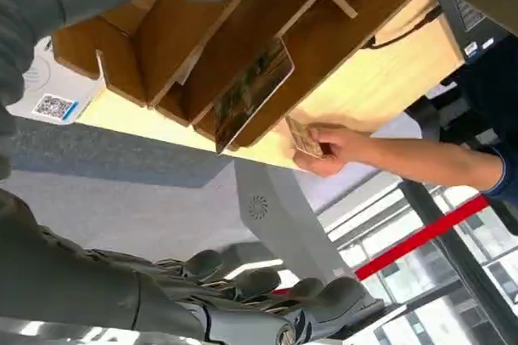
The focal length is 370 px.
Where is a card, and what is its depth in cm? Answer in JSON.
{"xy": [268, 72], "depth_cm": 16.5}
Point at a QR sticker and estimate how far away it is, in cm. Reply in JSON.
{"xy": [56, 107], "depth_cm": 27.3}
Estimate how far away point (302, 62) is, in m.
0.196
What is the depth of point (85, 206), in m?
1.872
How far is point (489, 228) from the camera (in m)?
3.466
